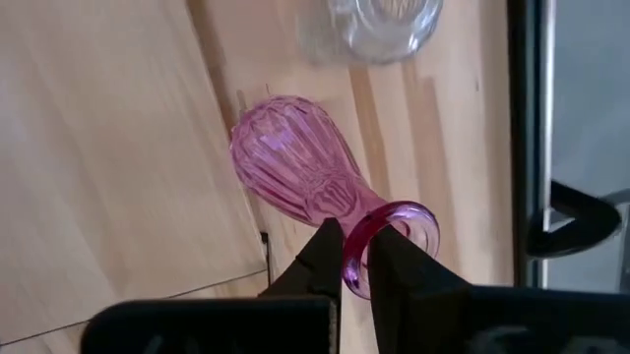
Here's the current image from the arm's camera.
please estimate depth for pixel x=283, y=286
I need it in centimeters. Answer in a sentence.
Pixel x=283, y=286 appears at a camera distance of 6.2 cm.
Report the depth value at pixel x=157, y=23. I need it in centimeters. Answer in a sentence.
The camera sees pixel x=157, y=23 at a depth of 18.2 cm.
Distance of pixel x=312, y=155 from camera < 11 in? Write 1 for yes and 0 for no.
1
